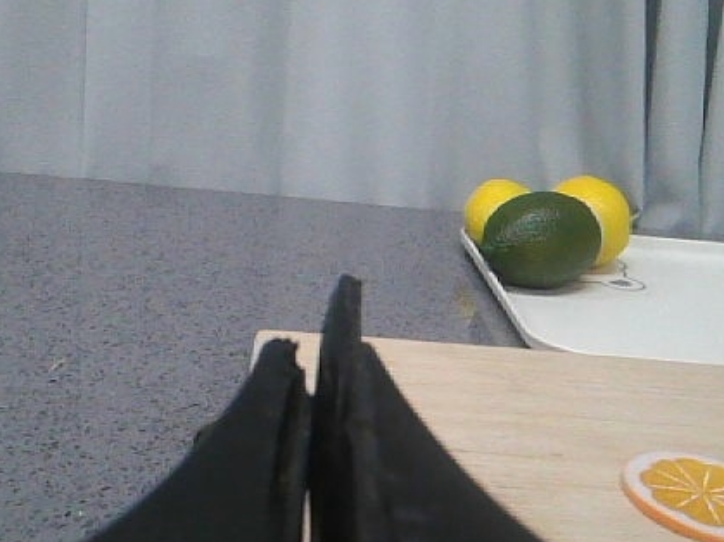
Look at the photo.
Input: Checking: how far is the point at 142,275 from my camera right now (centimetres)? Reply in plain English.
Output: About 54cm from the camera.
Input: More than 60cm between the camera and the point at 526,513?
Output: no
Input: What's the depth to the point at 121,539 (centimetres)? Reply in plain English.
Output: It's 7cm away.
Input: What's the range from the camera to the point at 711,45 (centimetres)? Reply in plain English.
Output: About 78cm.
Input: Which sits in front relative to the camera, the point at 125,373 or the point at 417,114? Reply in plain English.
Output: Pretty sure it's the point at 125,373.
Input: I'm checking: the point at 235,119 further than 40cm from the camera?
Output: yes
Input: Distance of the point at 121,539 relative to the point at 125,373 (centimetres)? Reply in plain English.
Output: Looks like 35cm.
